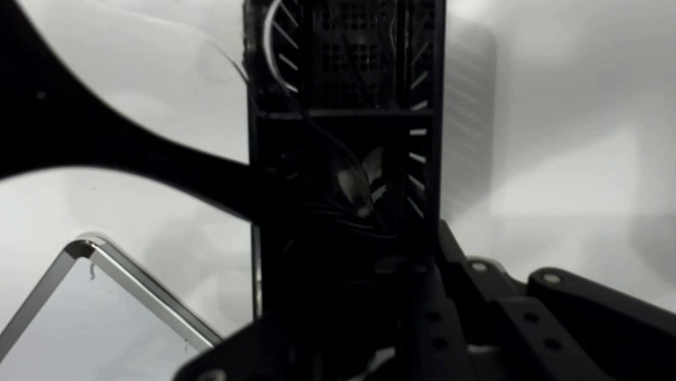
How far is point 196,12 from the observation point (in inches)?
11.92

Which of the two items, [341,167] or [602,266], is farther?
[602,266]

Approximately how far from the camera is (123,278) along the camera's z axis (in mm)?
334

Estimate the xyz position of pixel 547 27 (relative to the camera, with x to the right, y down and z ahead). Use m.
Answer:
(0.134, -0.105, 0.284)

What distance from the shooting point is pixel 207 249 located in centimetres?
32.9

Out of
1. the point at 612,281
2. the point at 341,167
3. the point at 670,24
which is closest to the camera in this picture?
the point at 341,167

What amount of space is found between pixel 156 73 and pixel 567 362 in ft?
1.012

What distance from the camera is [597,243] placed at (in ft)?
0.989

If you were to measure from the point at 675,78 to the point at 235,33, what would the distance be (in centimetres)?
28.8

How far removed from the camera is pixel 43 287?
1.118ft

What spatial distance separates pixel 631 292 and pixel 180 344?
13.08 inches

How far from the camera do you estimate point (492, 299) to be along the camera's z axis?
0.352 ft

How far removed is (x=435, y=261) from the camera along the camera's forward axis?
140mm

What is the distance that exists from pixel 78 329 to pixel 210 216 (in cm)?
14.2

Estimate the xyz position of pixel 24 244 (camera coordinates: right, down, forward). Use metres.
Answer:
(-0.243, 0.042, 0.342)

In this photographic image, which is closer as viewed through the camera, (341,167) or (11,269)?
(341,167)

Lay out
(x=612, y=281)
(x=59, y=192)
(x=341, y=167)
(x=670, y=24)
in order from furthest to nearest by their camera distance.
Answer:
1. (x=59, y=192)
2. (x=612, y=281)
3. (x=670, y=24)
4. (x=341, y=167)

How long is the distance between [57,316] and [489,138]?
0.352 metres

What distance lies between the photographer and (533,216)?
0.995 ft

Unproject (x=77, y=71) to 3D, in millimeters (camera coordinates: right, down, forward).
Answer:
(-186, -85, 318)

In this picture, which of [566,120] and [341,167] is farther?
[566,120]

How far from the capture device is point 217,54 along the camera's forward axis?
0.306m

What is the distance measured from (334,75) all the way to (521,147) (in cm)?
17.8
